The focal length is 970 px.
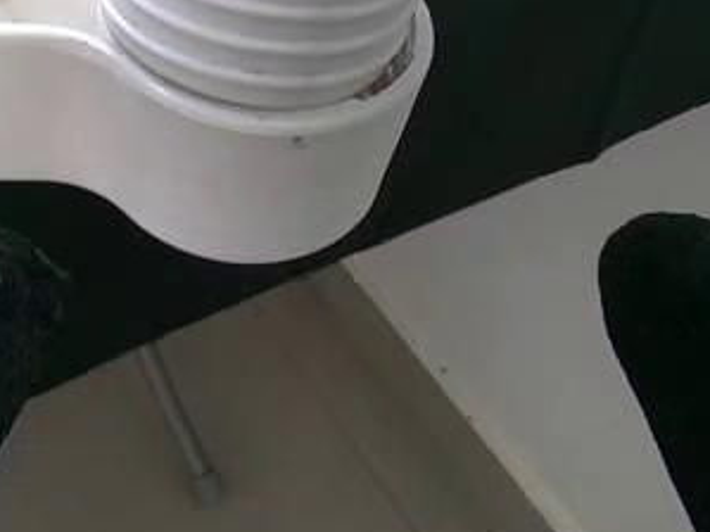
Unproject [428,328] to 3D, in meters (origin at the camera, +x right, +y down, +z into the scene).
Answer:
(0.066, 0.057, 0.926)

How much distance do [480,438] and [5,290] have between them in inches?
33.89

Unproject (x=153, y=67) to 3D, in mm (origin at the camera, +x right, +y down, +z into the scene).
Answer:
(-32, -32, 150)

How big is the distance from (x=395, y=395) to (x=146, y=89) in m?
0.787

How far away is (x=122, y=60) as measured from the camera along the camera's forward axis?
0.149m

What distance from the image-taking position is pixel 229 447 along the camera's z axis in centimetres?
86.9

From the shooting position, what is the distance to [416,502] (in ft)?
2.915

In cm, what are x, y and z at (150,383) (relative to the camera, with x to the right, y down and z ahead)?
(-18.3, 10.4, 85.8)

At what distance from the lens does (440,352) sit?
0.923 meters

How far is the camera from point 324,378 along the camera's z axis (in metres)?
0.913

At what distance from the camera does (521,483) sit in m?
0.900

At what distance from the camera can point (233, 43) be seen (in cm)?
14.4

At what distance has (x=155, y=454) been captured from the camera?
85.2cm

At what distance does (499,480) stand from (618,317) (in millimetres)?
832

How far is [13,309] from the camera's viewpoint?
86 millimetres
